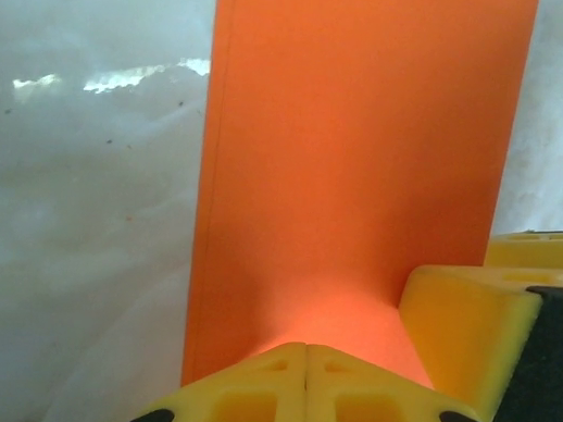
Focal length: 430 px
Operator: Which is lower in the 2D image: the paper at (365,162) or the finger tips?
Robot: the finger tips
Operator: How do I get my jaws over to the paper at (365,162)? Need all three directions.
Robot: 1.5 cm right, 3.5 cm up, 3.3 cm forward
